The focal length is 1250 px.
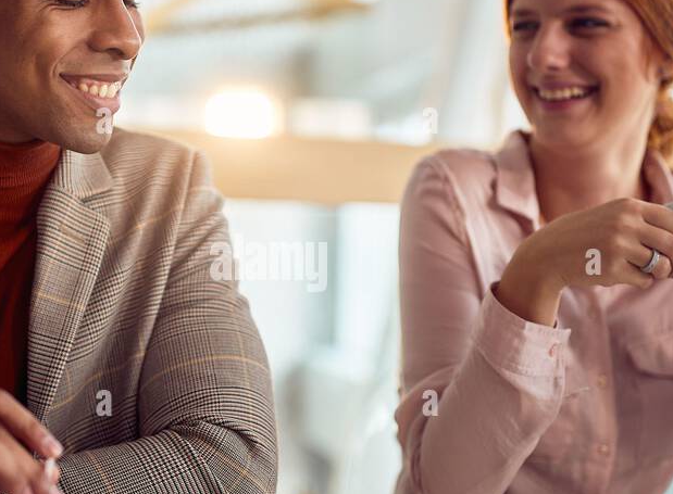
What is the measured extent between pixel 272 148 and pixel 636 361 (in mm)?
856

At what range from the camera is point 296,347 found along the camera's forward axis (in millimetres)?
7270

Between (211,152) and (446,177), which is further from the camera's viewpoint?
(211,152)

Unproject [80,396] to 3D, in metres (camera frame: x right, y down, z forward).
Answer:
(-0.28, 0.16, 1.36)

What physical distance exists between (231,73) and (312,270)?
190cm

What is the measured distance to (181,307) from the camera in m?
1.39

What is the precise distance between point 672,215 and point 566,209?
23.3 inches

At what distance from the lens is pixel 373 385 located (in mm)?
4494

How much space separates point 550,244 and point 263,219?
15.2ft

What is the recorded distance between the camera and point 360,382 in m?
6.10

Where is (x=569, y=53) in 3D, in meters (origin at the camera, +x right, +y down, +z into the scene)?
(0.32, -0.27, 1.79)

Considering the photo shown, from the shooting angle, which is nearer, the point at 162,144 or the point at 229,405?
the point at 229,405

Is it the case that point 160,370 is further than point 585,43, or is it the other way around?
point 585,43

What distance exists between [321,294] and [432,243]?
17.9ft

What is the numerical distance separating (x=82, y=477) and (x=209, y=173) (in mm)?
507

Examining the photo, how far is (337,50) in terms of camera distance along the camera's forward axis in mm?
6511

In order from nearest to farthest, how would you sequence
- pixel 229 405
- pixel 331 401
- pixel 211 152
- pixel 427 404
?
pixel 229 405
pixel 427 404
pixel 211 152
pixel 331 401

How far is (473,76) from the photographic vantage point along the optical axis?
12.6 feet

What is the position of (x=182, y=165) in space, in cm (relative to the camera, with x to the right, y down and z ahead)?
(-19, -10, 153)

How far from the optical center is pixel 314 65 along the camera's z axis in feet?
21.8

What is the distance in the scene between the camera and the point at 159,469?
1.18 m

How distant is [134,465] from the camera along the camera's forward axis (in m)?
1.17

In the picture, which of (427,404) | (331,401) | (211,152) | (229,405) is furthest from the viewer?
(331,401)
